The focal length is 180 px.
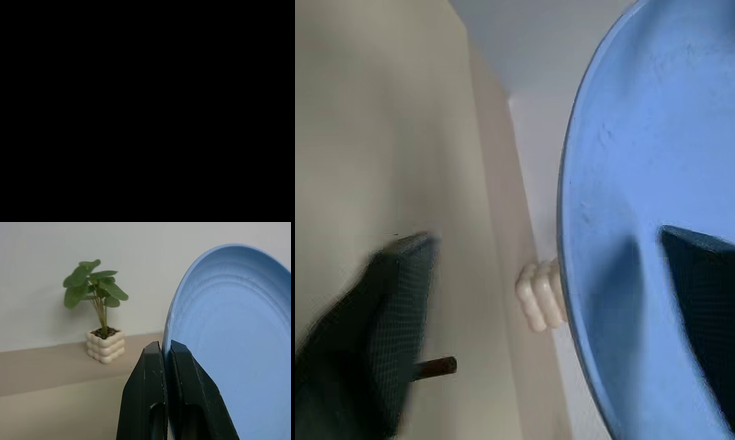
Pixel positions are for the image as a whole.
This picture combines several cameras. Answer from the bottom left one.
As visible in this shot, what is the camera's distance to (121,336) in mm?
534

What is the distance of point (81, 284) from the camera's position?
16.23 inches

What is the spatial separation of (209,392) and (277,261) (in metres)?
0.163

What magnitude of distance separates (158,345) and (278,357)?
0.143 meters

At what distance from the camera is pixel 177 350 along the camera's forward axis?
0.082m

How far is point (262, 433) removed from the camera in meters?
0.131

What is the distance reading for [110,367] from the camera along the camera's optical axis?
509 millimetres

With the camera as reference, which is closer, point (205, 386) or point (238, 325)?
point (205, 386)

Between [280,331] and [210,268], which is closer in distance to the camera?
[210,268]

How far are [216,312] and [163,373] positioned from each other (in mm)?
93

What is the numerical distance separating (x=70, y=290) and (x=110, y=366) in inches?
8.75

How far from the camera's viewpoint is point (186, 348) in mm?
83

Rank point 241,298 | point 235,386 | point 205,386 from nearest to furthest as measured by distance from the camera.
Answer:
point 205,386
point 235,386
point 241,298

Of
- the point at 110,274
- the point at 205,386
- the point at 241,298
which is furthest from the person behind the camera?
the point at 110,274

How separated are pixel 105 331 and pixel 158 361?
470 millimetres

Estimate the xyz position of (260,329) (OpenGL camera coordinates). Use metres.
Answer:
(0.102, 0.002, -0.164)

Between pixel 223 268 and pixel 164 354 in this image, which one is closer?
pixel 164 354

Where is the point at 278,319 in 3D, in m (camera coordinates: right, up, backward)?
(0.130, 0.011, -0.179)

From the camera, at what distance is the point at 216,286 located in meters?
0.146

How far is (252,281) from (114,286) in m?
0.361

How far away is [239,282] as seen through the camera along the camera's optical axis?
16.0 cm

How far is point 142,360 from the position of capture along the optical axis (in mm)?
76

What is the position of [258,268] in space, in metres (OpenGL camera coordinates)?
(0.101, 0.056, -0.164)
